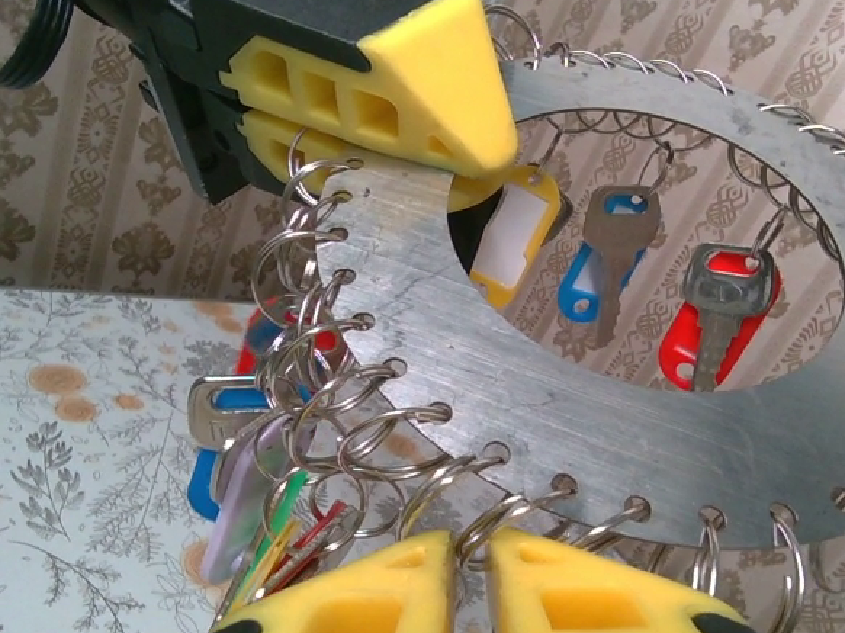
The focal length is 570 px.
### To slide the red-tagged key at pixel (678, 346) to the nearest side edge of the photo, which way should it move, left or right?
right

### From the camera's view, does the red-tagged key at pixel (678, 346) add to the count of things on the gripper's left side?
no

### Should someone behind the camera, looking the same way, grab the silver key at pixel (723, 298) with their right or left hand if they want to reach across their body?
left

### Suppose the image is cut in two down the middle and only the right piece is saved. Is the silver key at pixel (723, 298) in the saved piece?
yes

